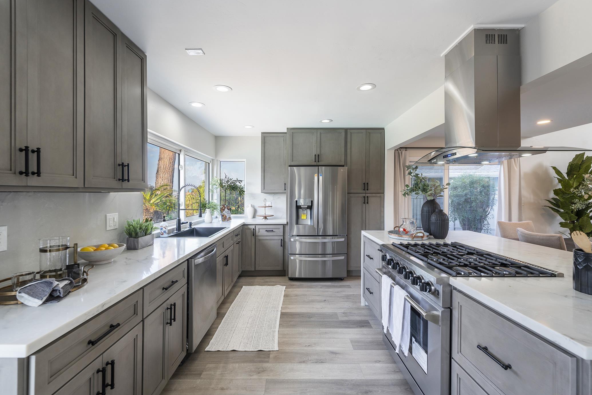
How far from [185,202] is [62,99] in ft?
8.40

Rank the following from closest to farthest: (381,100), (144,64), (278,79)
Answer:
(144,64)
(278,79)
(381,100)

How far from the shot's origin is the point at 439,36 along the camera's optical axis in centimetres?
173

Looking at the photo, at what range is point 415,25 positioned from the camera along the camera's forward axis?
63.4 inches

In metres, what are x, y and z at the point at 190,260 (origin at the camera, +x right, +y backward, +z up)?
(-0.83, -2.08, -0.50)

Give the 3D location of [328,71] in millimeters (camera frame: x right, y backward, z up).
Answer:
(290, -2251, 1124)

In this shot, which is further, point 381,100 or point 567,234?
point 567,234

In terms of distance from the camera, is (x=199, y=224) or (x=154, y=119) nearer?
(x=154, y=119)

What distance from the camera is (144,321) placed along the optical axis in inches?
57.6

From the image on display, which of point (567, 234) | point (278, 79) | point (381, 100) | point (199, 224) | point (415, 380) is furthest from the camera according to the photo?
point (567, 234)

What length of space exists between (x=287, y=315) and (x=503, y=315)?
2229mm

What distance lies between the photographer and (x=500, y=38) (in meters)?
1.63

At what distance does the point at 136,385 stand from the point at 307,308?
1.94 metres

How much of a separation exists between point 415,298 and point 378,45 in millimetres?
1776

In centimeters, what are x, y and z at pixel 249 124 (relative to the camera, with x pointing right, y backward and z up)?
(-74, -409, 117)

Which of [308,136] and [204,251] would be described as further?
[308,136]

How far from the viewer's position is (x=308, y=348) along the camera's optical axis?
2.26 m

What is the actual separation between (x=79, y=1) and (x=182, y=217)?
2.67 m

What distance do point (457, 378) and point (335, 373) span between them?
3.14 ft

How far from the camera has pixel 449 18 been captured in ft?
5.04

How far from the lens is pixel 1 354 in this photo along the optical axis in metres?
0.81

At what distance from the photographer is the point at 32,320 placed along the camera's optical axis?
959 mm

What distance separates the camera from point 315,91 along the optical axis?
2.70 meters
